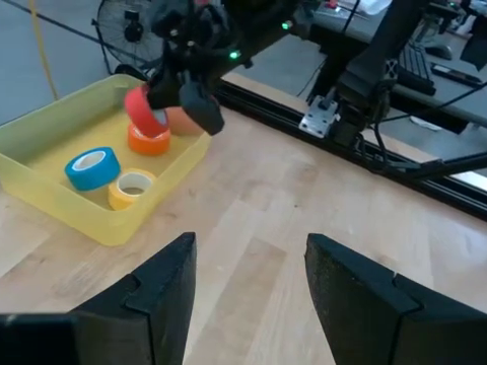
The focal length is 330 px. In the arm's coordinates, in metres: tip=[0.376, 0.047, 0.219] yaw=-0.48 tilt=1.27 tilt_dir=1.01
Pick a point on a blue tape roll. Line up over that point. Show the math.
Blue tape roll: at (90, 166)
Where the gripper would land: below the image
Error right in the image ≈ -0.121 m
Error up in the image ≈ 0.239 m
Image right, in the arm's axes = (cos(yaw), sin(yaw)) = (cos(-0.48), sin(-0.48)) = (0.887, -0.462)
Image up, in the arm's axes = (-sin(yaw), cos(yaw)) = (0.462, 0.887)
Move = error right * image right + error up * image up = -0.121 * (0.887, -0.462) + 0.239 * (0.462, 0.887) = (0.003, 0.268) m
New position = tip + move = (0.376, 0.047) + (0.003, 0.268) = (0.379, 0.315) m
Distance to move = sqrt(0.003^2 + 0.268^2) = 0.268 m
Lined up before the move (within 0.02 m)? 0.268 >= 0.02, so no
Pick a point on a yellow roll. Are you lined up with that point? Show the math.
Yellow roll: at (132, 188)
Where the gripper would land: below the image
Error right in the image ≈ -0.073 m
Error up in the image ≈ 0.251 m
Image right, in the arm's axes = (cos(yaw), sin(yaw)) = (cos(-0.48), sin(-0.48)) = (0.887, -0.462)
Image up, in the arm's axes = (-sin(yaw), cos(yaw)) = (0.462, 0.887)
Move = error right * image right + error up * image up = -0.073 * (0.887, -0.462) + 0.251 * (0.462, 0.887) = (0.051, 0.256) m
New position = tip + move = (0.376, 0.047) + (0.051, 0.256) = (0.427, 0.303) m
Distance to move = sqrt(0.051^2 + 0.256^2) = 0.261 m
Lined up (within 0.02 m)? 0.261 >= 0.02, so no
